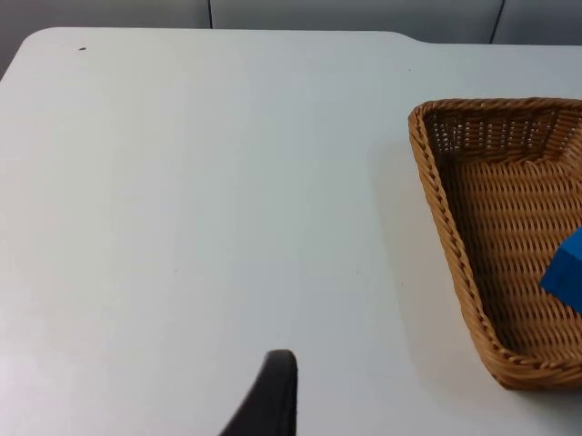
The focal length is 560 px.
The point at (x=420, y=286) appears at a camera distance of 48.2 cm.
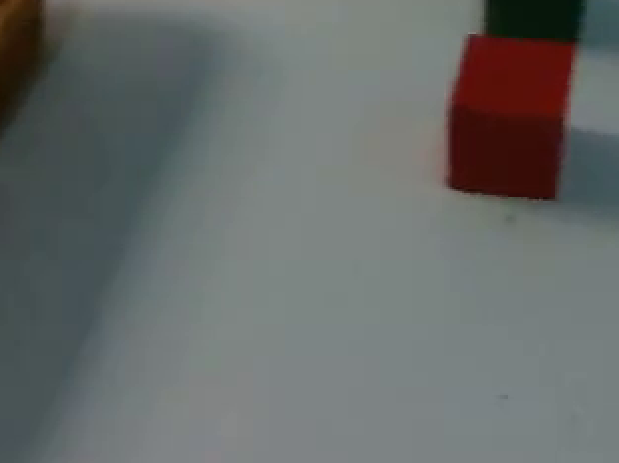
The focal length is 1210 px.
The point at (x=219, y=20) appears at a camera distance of 63.9 cm.
